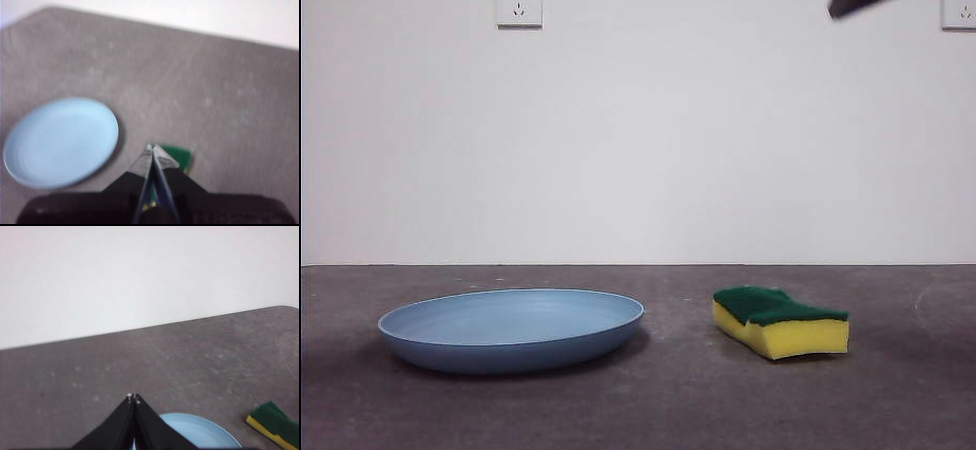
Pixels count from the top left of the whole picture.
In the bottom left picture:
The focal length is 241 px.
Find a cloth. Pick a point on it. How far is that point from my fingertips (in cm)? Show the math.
Where the fingertips would meet: pixel (133, 402), depth ≈ 13.3 cm
Cloth: pixel (277, 424), depth ≈ 43.4 cm
Ahead = object depth - fingertip depth = 43.4 - 13.3 = 30.1 cm
Right of the fingertips ≈ 25.9 cm
Down from the fingertips ≈ 10.0 cm
Straight-line distance = sqrt(ahead^2 + right^2 + down^2) = sqrt(30.1^2 + 25.9^2 + 10.0^2) = 40.9 cm
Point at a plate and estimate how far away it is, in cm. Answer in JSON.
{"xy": [198, 432], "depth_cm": 45.6}
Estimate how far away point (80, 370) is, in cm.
65.3
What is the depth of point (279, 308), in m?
1.04
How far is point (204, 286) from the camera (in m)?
0.88
